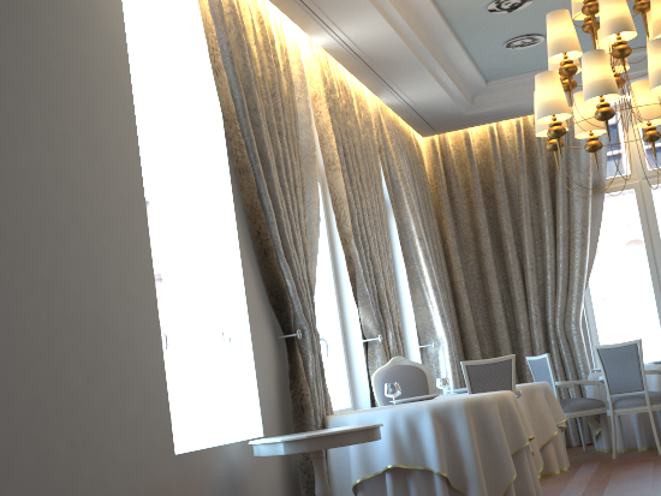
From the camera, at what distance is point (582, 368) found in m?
12.6

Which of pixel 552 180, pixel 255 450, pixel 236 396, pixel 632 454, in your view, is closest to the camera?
pixel 255 450

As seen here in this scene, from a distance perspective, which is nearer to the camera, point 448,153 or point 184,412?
point 184,412

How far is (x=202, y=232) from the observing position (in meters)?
7.44

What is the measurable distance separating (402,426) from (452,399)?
41cm

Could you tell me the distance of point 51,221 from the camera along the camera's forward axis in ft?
16.5

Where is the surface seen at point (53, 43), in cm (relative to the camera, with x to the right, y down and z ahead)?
(-140, -103, 536)

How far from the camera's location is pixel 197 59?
7.57 m

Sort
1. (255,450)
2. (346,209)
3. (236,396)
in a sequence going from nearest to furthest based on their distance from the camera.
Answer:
1. (255,450)
2. (236,396)
3. (346,209)

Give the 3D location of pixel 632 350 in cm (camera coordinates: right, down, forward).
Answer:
(292, 99, 1035)

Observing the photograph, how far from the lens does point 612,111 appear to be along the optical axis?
7.55 m

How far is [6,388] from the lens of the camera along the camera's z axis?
447 centimetres

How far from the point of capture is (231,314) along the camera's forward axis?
24.0ft

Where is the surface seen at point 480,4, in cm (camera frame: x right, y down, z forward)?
(138, -225, 980)

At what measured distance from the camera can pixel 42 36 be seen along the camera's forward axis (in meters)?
5.27

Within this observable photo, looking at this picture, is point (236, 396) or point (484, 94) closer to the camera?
point (236, 396)

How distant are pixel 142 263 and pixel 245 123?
1920mm

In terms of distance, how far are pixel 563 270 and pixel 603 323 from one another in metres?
6.99

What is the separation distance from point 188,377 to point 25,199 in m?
2.77

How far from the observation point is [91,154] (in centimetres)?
555

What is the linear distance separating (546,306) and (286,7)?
235 inches

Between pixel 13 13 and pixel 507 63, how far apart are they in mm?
7641

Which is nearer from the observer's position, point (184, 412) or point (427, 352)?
point (184, 412)
